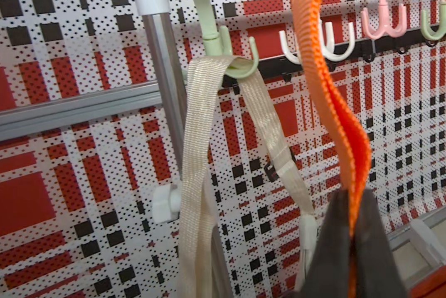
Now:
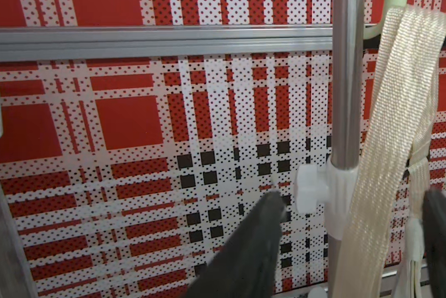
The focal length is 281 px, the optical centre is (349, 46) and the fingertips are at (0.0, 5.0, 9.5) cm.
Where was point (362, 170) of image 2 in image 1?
[184, 174]
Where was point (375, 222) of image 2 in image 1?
[196, 207]
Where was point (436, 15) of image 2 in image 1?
[222, 59]
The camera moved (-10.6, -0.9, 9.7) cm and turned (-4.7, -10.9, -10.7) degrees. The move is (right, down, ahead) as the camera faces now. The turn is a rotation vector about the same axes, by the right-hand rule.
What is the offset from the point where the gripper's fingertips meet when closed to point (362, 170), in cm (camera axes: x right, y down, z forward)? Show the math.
Same point in image 1: (184, 174)
Lens distortion: small
With the camera's turn undone = (184, 174) rotated by (4.7, 10.9, 10.7) degrees = (237, 113)
Shift in x = 237 - 362 = -125 px
Pixels from centre = 237 - 349 = -112 px
Depth = (focal length · move right - pixels from centre · move ahead) / shift = (281 · (-10.6) - (-112) · 9.7) / (-125) = (-2978.6 - (-1086.4)) / (-125) = -1892.2 / (-125) = 15.1 cm
Right of the camera ≈ 0.7 cm
Down from the camera ≈ 6.2 cm
From the fingertips = (right, down, depth) - fingertips = (0.7, 6.2, 15.1) - (0.0, 5.0, 9.5) = (0.7, 1.2, 5.6) cm
Would the fingertips close on that exact spot? no
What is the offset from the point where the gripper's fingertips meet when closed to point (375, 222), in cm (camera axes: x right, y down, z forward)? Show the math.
Same point in image 1: (196, 207)
Lens distortion: small
With the camera's turn undone = (196, 207) rotated by (4.7, 10.9, 10.7) degrees = (242, 143)
Shift in x = 242 - 375 = -133 px
Pixels from centre = 242 - 349 = -107 px
Depth = (focal length · move right - pixels from centre · move ahead) / shift = (281 · (-10.6) - (-107) · 9.7) / (-133) = (-2978.6 - (-1037.9)) / (-133) = -1940.7 / (-133) = 14.6 cm
Right of the camera ≈ 1.3 cm
Down from the camera ≈ 8.6 cm
From the fingertips = (right, down, depth) - fingertips = (1.3, 8.6, 14.6) - (0.0, 5.0, 9.5) = (1.3, 3.6, 5.1) cm
Would the fingertips close on that exact spot? no
